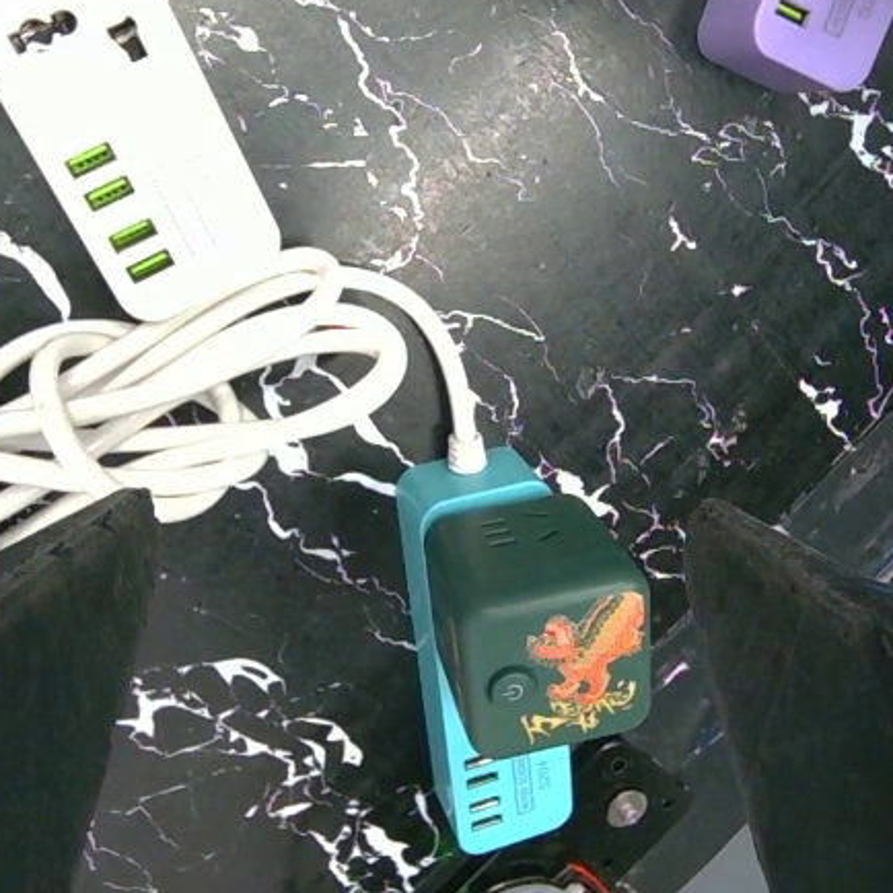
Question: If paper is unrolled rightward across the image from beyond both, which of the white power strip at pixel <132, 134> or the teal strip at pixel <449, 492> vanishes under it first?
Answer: the white power strip

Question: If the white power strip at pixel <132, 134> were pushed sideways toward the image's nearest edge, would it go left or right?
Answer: left

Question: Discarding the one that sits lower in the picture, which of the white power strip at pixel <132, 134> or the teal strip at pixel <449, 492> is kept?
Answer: the white power strip

